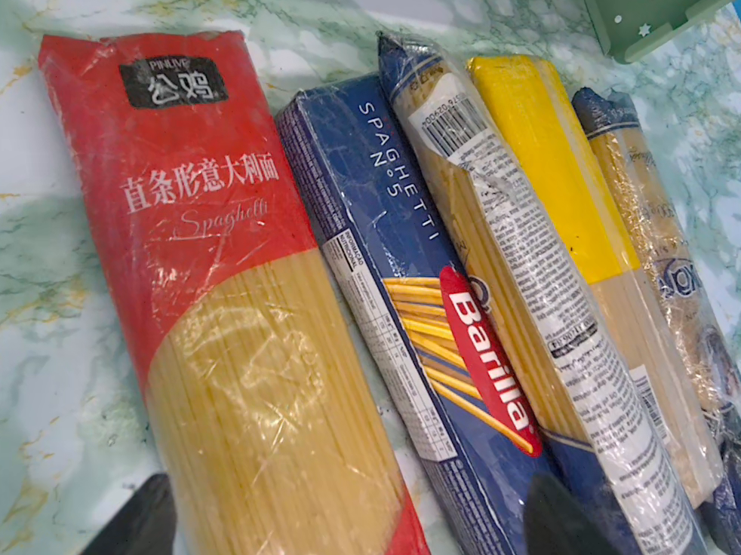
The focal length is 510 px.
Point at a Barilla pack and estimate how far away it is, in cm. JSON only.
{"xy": [383, 239], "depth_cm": 21.6}
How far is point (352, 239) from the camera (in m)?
0.216
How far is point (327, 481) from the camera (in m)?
0.180
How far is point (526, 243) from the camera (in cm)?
21.6
